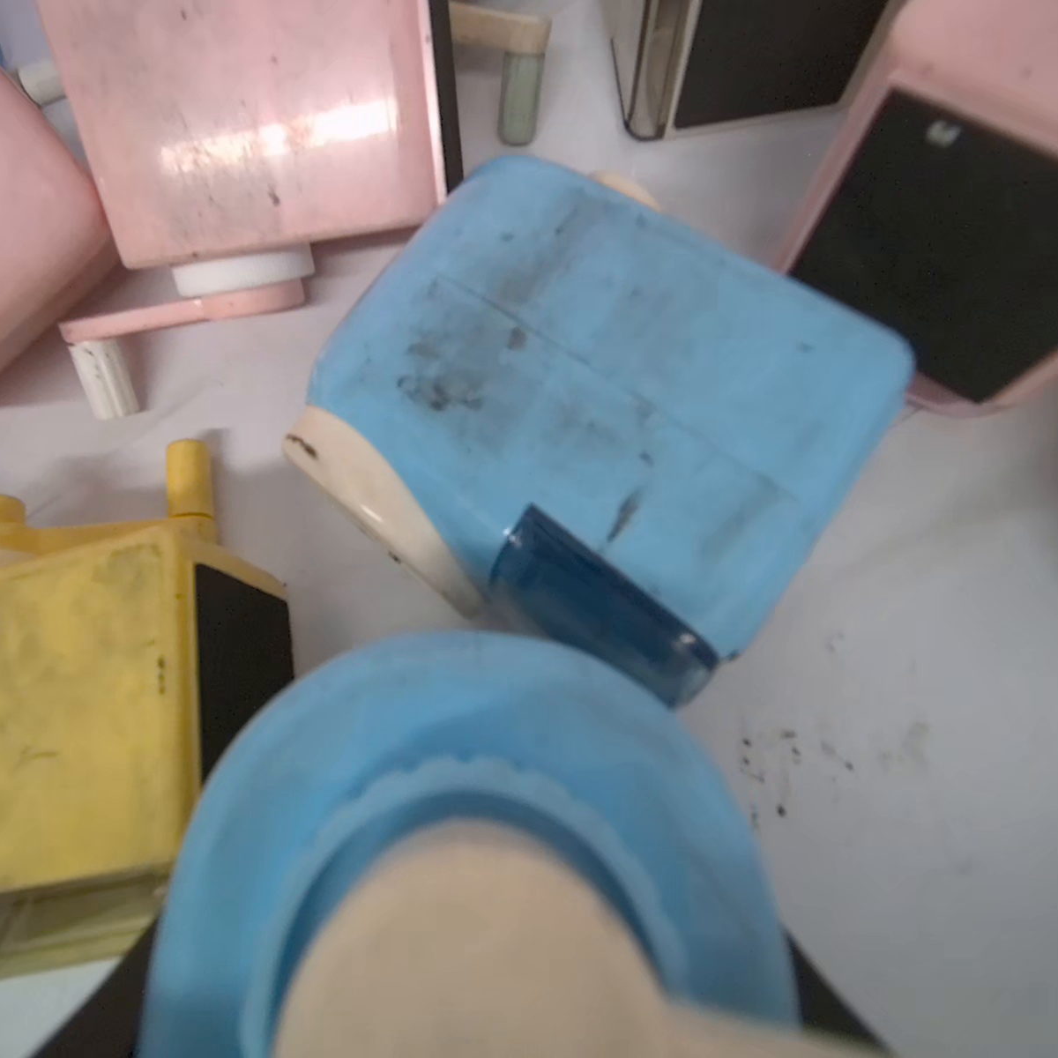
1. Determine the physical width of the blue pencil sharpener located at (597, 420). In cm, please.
7.3
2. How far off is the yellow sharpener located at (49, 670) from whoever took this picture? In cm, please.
9.6
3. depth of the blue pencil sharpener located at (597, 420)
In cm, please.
8.0
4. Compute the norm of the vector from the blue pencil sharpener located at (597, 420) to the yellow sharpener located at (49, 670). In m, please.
0.093
